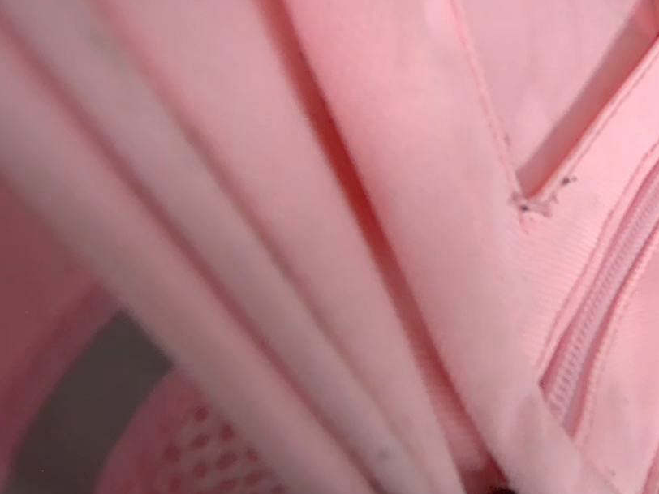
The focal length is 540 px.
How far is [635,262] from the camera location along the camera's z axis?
0.321 ft

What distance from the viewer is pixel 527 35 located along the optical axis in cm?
7.8

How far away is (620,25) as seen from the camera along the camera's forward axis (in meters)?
0.089

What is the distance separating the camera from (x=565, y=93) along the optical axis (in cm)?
8.4

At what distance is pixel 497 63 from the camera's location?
0.076 m

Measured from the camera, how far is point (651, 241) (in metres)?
0.099

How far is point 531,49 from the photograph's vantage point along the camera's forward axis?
7.9 centimetres
